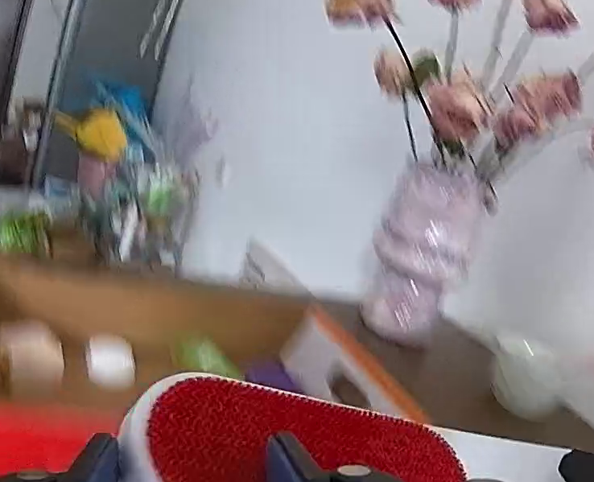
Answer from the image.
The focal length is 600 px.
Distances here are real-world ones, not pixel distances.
how far apart pixel (105, 375) and pixel (286, 87)
Roughly 143.0 centimetres.
How far away does the lint brush at (282, 456) sit from the point where this was shot?
Roughly 12.2 centimetres.
Which of pixel (426, 226) and pixel (355, 68) is the camera farther from?
Pixel (355, 68).
